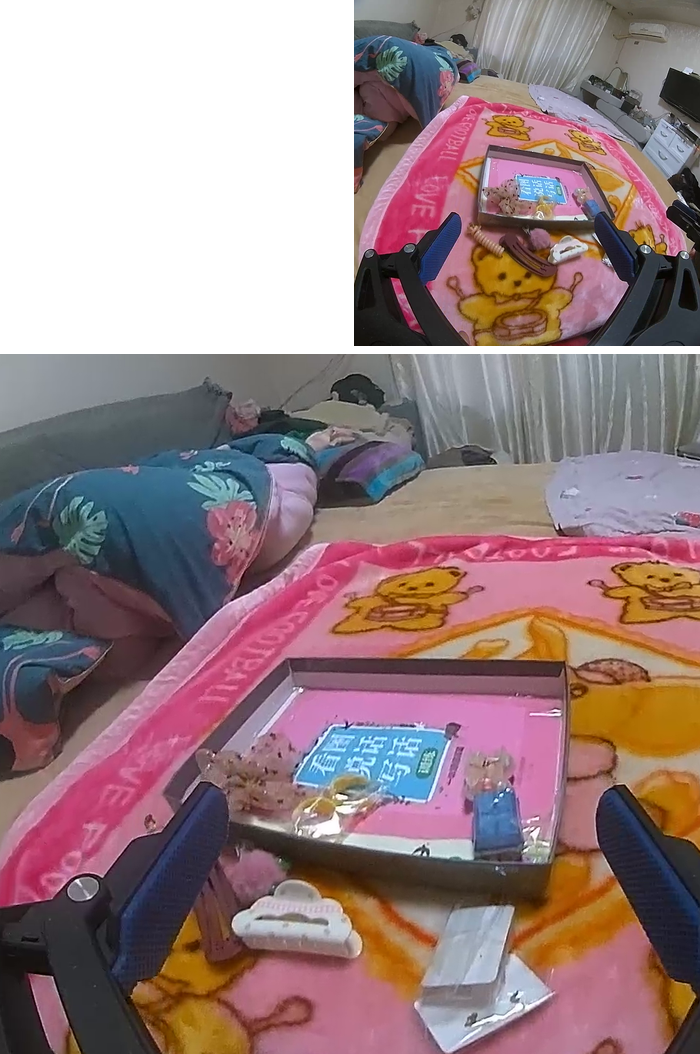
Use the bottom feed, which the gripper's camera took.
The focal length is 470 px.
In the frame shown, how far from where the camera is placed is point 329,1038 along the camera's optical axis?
0.701ft

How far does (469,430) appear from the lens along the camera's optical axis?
2358 millimetres

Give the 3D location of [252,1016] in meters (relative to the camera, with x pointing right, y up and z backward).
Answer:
(-0.063, -0.185, -0.231)

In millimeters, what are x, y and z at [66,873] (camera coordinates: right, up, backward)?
(-273, -163, -369)

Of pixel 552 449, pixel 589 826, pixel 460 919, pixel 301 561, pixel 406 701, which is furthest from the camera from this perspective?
pixel 552 449

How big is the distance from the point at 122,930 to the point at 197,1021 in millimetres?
234

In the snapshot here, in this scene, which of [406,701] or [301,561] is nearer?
[406,701]

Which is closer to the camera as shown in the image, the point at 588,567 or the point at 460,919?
the point at 460,919

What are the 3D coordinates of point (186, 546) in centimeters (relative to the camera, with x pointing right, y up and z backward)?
(-24.5, 22.4, -64.2)

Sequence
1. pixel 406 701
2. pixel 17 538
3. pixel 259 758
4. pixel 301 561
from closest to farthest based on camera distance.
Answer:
pixel 259 758
pixel 406 701
pixel 17 538
pixel 301 561

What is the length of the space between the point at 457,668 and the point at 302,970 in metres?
0.305

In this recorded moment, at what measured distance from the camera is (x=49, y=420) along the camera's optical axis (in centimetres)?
122.4

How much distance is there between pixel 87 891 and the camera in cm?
7.4

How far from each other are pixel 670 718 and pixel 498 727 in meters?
0.158

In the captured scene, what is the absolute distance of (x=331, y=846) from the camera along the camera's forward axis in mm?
290

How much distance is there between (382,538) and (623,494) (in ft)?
1.969

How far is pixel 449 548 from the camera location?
767 mm

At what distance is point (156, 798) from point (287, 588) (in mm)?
448

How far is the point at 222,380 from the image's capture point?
79.70 inches

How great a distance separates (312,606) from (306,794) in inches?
16.28

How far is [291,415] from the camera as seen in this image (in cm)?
206.1

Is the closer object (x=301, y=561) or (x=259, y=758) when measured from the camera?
(x=259, y=758)

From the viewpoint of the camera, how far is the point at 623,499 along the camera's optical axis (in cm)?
87.8
